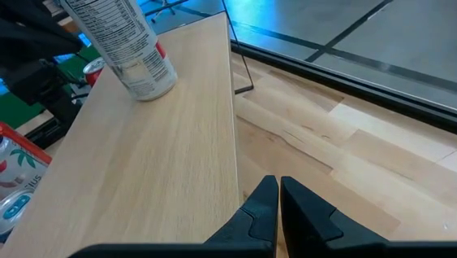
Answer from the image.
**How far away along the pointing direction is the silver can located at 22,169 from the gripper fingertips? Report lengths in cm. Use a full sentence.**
Looking down the gripper's axis, the fingertips are behind the silver can located at 22,169 by 19.2 cm.

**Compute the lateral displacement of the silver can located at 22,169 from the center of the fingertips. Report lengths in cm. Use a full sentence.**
The lateral move that lines the hand up with the silver can located at 22,169 is 30.0 cm to the left.

